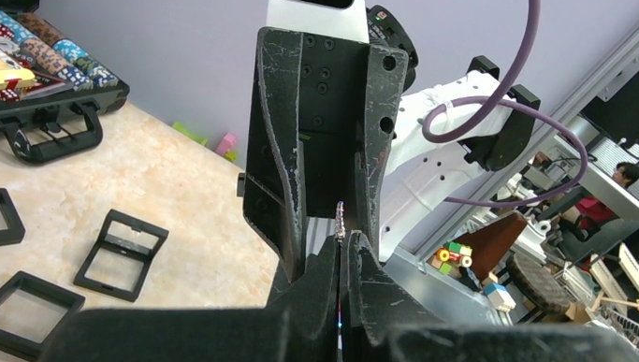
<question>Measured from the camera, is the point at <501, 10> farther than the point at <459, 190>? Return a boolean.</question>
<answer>False</answer>
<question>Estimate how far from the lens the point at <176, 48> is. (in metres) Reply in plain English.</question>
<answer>Maybe 0.787 m.</answer>
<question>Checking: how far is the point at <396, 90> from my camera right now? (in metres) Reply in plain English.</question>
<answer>Maybe 0.203 m.</answer>
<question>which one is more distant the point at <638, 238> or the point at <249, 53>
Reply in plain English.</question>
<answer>The point at <638, 238> is farther.</answer>
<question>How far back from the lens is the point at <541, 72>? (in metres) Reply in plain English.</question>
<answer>Roughly 0.746 m.</answer>
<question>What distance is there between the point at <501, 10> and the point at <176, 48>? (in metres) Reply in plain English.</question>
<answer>Looks like 0.599 m.</answer>
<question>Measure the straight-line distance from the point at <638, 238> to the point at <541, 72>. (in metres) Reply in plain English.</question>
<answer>About 4.220 m.</answer>
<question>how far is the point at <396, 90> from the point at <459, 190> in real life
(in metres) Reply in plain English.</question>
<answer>Looks like 0.723 m.</answer>
